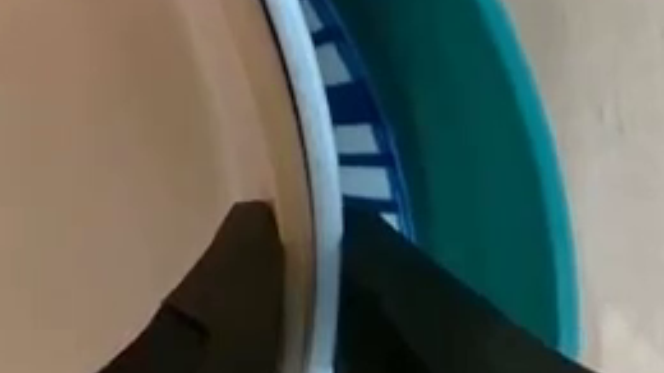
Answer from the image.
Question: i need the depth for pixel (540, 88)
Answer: about 14.9cm

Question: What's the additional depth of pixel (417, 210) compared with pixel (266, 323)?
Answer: about 5.7cm

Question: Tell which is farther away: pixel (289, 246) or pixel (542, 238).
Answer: pixel (542, 238)

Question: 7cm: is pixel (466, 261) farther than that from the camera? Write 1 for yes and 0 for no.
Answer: 1

